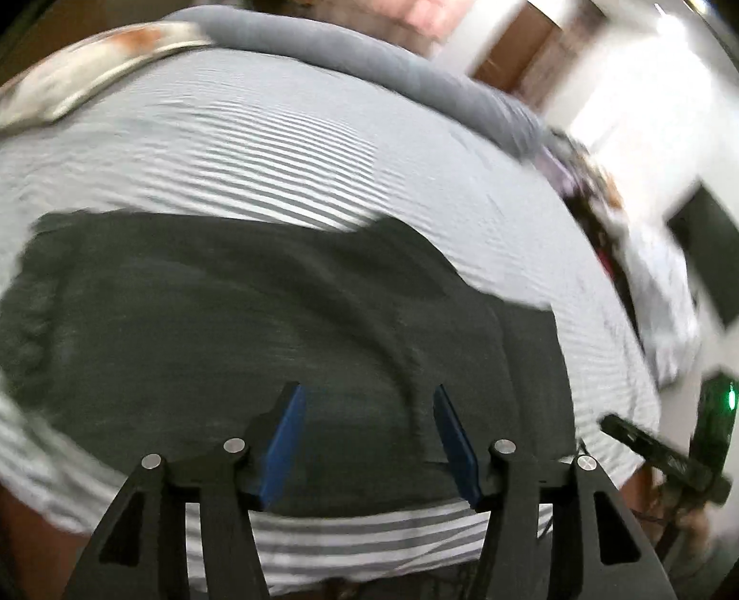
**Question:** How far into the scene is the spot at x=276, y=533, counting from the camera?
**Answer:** 0.129 metres.

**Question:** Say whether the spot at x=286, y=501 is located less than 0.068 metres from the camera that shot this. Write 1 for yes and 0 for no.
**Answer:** 0

